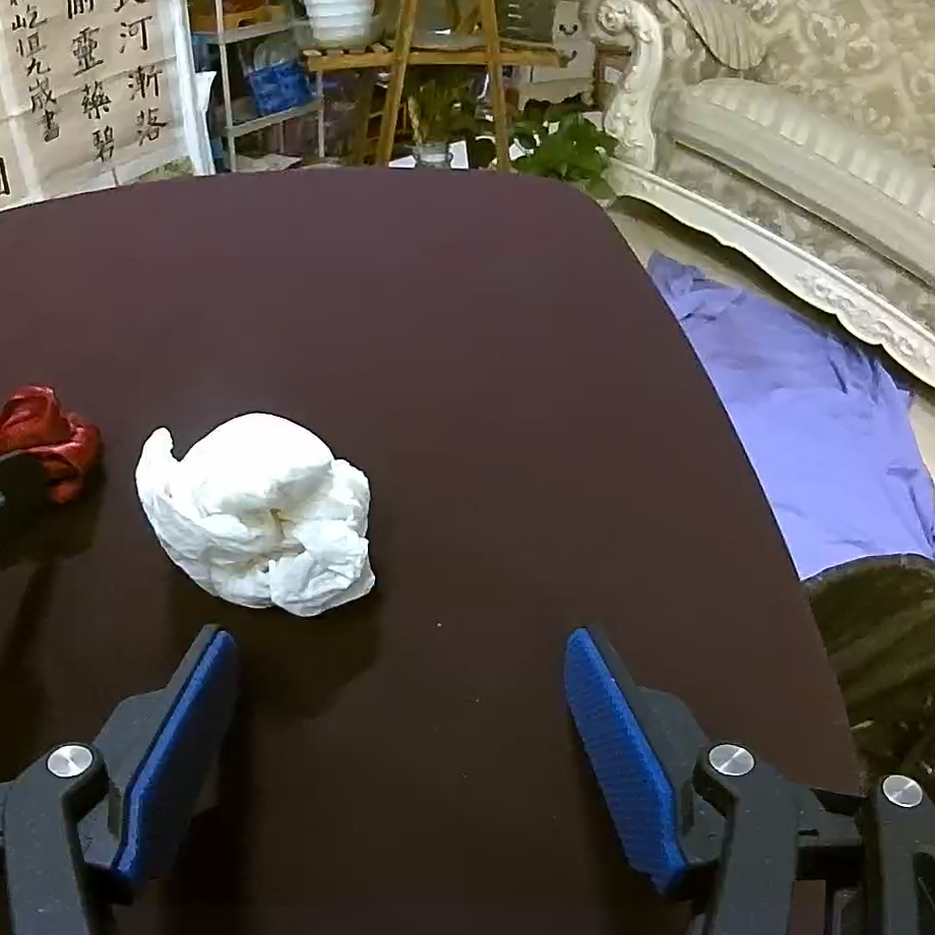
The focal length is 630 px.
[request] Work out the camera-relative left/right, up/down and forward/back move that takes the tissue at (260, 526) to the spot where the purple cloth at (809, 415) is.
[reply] 840mm right; 147mm up; 946mm forward
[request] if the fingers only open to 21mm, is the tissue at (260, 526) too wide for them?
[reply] Yes
